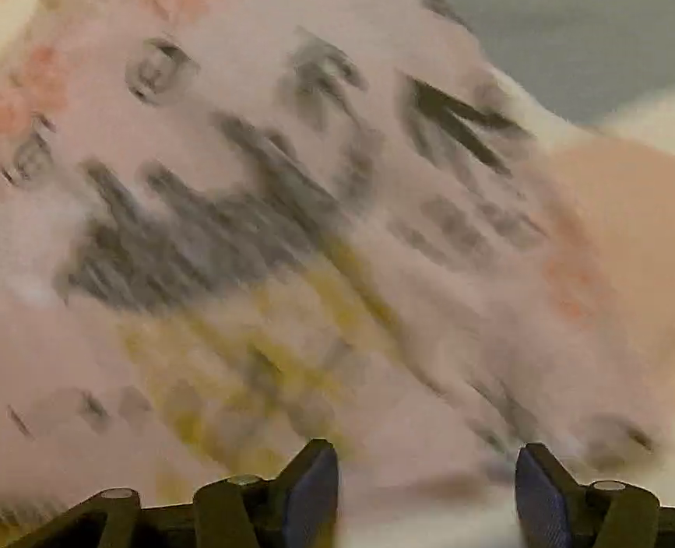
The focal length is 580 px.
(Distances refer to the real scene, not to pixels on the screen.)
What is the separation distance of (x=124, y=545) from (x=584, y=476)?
12.8 cm

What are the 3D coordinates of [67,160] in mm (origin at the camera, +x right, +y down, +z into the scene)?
(-113, -48, 221)

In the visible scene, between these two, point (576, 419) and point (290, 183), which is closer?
point (576, 419)

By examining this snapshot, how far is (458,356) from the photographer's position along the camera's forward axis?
0.172 m

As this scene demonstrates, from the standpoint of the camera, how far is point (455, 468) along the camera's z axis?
0.157 meters

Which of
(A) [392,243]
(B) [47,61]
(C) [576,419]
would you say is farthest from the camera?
(B) [47,61]

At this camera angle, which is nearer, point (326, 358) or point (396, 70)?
point (326, 358)

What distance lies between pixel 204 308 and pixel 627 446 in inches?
5.44

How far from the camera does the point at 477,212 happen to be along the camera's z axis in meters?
0.186

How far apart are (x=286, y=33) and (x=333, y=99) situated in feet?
0.139

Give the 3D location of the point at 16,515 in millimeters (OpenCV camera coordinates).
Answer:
(-112, 76, 163)

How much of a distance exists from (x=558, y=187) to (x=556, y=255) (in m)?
0.030

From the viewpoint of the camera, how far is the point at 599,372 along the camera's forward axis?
0.163m

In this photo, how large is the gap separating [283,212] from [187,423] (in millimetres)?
74

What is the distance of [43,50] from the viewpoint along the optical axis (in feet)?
0.868

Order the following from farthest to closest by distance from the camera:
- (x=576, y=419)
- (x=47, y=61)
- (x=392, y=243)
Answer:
(x=47, y=61)
(x=392, y=243)
(x=576, y=419)

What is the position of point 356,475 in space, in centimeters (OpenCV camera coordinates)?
(0.5, 5.7, 15.9)

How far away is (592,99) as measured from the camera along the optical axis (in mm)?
218

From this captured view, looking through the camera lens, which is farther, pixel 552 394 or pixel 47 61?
pixel 47 61

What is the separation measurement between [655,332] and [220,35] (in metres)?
0.200

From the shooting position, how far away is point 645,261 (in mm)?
180

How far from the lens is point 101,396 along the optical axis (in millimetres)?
179

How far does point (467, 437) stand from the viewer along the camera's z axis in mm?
160
